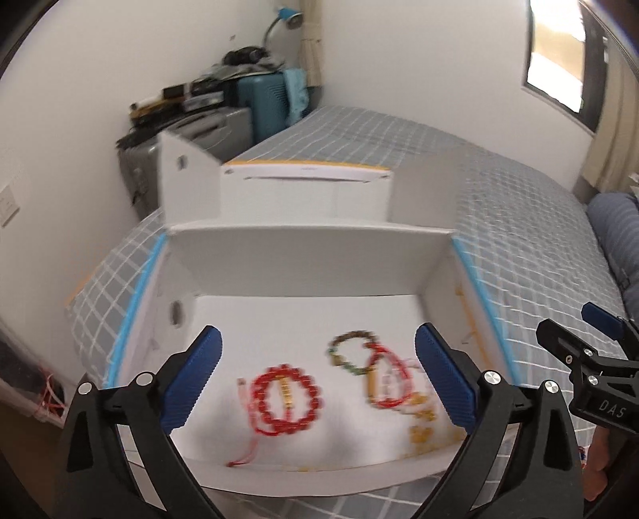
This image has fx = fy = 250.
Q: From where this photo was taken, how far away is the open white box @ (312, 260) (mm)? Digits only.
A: 278
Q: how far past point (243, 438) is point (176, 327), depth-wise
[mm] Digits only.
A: 48
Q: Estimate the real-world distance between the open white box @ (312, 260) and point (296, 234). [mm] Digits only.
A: 40
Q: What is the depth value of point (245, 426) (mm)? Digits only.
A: 209
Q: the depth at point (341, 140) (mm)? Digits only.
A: 833
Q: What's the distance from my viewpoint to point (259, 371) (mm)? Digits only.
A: 254
